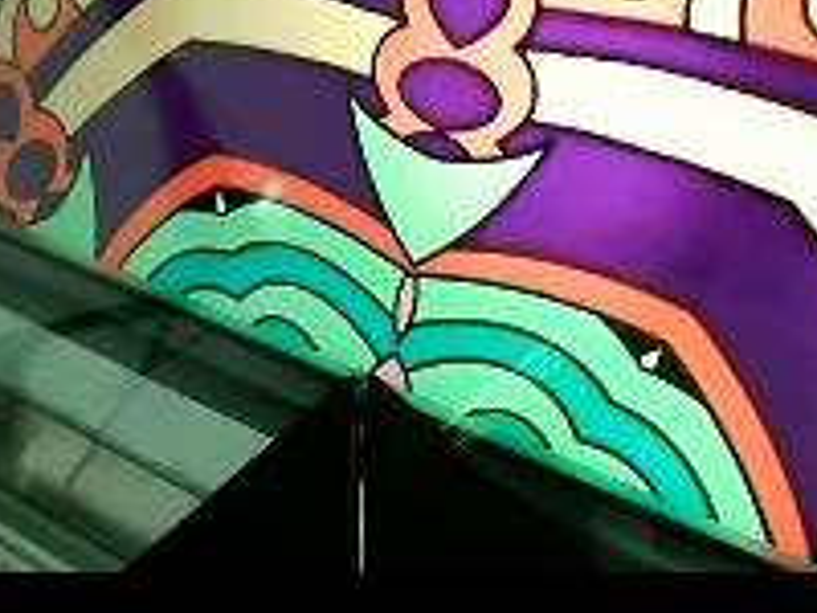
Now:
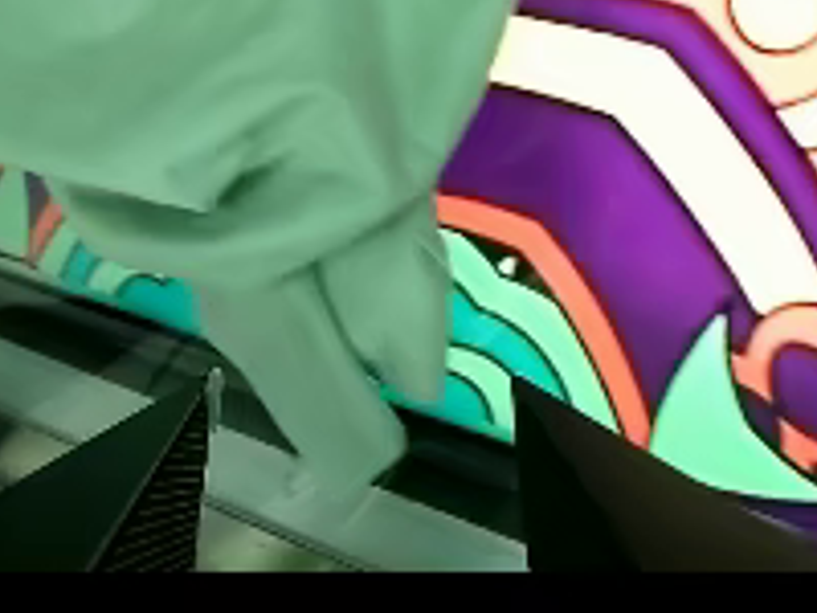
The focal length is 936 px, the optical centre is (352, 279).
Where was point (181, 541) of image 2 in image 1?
on the gripper
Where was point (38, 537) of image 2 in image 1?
on the gripper
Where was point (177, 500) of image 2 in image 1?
on the gripper
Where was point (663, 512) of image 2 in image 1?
on the gripper
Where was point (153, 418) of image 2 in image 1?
on the gripper
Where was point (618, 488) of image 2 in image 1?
on the gripper
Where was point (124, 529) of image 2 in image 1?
on the gripper
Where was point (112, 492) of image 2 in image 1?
on the gripper
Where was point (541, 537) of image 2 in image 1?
on the gripper
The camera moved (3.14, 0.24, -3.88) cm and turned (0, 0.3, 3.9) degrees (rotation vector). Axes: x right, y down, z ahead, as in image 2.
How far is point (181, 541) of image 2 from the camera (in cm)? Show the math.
Match in image 1: it moves with the camera, so can't triangulate
Depth by eye: about 15.0 cm
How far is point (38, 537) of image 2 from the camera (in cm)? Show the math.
Match in image 1: it moves with the camera, so can't triangulate
Depth by eye: about 10.5 cm
